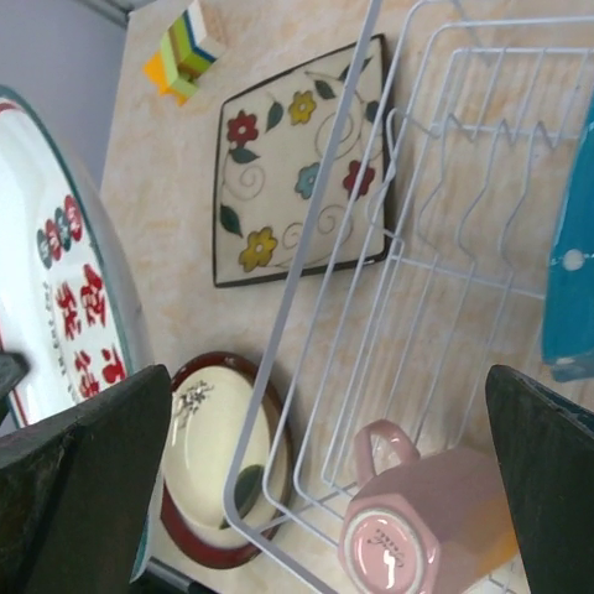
(1) Splitting the image down the middle, would the left piece hold less or more of the pink cup @ 428,538 than the right piece?
Solution: less
(2) From the wrist camera's view, on which side of the gripper, left or right, could another object sit while sharing the pink cup @ 428,538's side?
Solution: right
